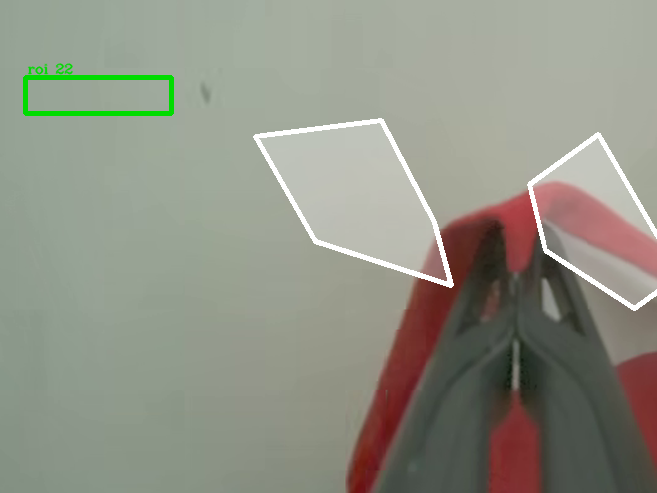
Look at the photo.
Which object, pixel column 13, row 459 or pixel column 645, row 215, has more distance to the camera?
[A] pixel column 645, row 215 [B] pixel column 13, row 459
[A]
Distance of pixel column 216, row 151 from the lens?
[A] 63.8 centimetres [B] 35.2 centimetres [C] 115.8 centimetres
[B]
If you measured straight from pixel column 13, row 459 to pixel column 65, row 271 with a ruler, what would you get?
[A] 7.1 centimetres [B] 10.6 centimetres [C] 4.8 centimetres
[B]
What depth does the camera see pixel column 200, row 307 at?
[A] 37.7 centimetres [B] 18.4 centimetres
[A]
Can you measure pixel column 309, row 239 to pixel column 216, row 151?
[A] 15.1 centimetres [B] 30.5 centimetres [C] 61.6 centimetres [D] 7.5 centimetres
[D]
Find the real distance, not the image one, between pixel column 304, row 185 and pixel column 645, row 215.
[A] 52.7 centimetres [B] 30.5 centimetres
[B]
